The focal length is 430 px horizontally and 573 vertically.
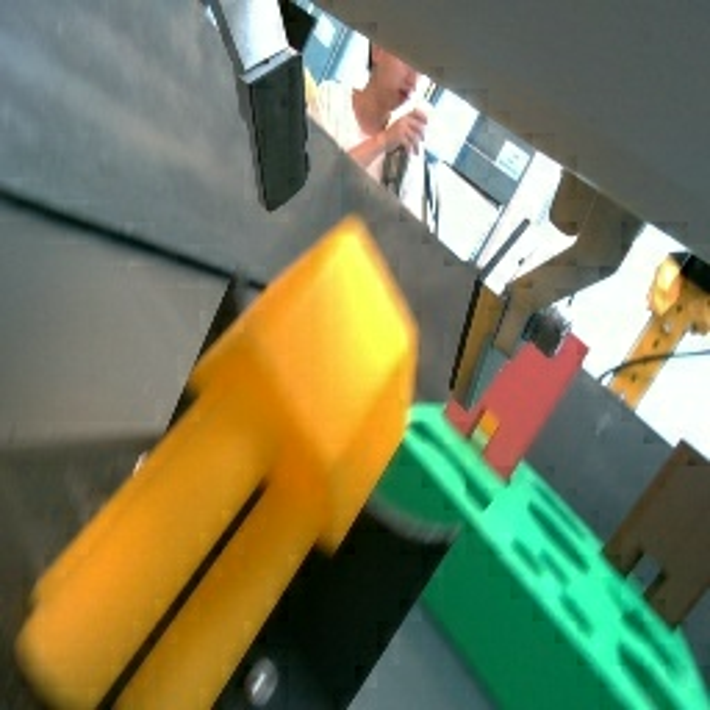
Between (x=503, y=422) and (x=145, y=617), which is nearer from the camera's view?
(x=145, y=617)

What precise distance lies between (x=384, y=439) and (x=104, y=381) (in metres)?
0.153

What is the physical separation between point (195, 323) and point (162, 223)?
0.285 ft

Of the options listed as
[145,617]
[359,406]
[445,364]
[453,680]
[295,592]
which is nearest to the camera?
[145,617]

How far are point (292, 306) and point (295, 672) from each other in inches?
4.20

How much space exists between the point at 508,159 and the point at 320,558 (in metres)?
2.964

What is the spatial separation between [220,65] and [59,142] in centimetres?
20.8

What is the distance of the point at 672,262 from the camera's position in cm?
52.8

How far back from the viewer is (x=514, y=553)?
242mm

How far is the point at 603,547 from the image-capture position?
372mm

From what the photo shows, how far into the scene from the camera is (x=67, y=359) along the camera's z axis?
20.5 cm

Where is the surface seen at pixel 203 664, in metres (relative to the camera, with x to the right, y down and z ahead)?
(-0.034, 0.054, 0.101)

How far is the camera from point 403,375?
5.10 inches

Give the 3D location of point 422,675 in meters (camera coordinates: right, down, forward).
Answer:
(0.037, 0.117, 0.209)

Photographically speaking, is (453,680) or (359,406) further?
(453,680)

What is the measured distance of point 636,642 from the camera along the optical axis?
27.0 cm

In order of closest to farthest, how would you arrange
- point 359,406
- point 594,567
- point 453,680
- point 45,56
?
point 359,406 → point 453,680 → point 45,56 → point 594,567

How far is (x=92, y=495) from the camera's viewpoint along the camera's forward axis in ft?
0.504

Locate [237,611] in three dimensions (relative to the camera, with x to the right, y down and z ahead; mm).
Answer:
(-27, 47, 105)

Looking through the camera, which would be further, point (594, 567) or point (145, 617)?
point (594, 567)

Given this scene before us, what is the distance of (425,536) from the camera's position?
14.1 centimetres

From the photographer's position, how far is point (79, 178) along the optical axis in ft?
0.979

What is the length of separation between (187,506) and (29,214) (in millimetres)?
259
